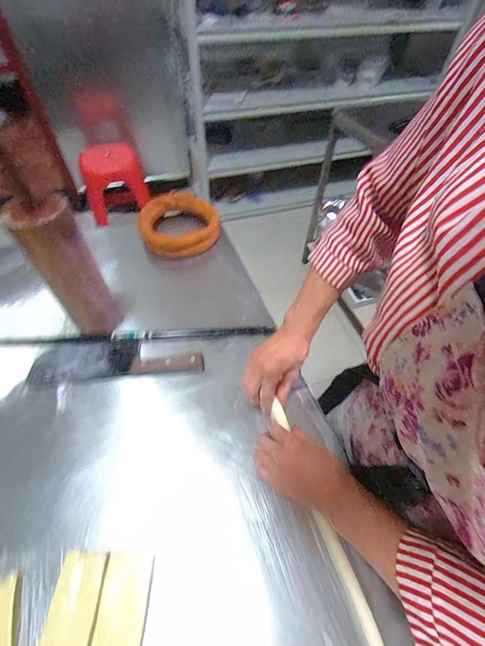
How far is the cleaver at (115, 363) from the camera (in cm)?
51.6
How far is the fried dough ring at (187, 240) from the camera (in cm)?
71.7
